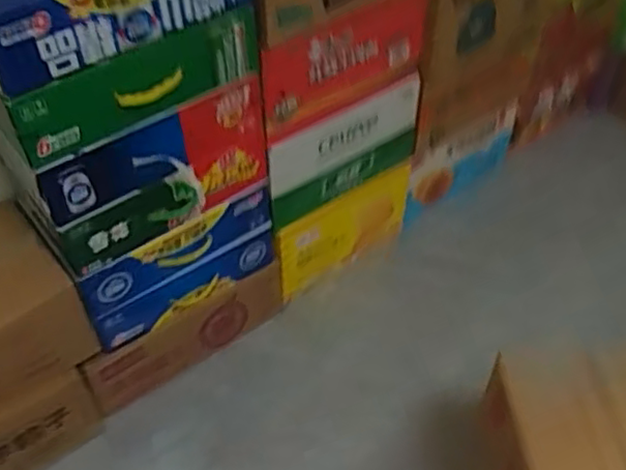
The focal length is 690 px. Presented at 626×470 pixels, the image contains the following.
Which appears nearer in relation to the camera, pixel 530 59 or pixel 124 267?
pixel 124 267

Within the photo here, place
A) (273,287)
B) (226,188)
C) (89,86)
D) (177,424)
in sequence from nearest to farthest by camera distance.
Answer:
1. (89,86)
2. (226,188)
3. (177,424)
4. (273,287)

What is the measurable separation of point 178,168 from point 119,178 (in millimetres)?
103

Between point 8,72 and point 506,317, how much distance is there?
4.292 feet

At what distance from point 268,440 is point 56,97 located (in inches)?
32.77

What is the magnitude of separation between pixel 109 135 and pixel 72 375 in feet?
1.64

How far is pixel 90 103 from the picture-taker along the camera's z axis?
3.251 feet

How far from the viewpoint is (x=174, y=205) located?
1.21m

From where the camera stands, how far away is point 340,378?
1.48 m

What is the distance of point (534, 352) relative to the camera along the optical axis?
1415 mm

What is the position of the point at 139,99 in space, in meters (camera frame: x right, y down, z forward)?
(-0.264, -0.205, 1.042)

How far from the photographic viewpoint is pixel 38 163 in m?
1.01

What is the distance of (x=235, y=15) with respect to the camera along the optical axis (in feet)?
3.60

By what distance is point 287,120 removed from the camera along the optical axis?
133.8cm

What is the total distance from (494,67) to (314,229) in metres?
0.59

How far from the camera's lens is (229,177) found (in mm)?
1264

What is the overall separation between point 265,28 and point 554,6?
904 millimetres

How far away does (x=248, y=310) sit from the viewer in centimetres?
159.2

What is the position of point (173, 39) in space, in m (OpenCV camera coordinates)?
(-0.210, -0.293, 1.037)

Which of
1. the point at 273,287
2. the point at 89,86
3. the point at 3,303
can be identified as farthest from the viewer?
the point at 273,287

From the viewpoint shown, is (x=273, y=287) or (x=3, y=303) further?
(x=273, y=287)

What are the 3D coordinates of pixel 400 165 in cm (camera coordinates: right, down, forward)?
(21.1, -16.8, 166.6)

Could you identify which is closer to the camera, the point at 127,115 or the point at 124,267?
the point at 127,115
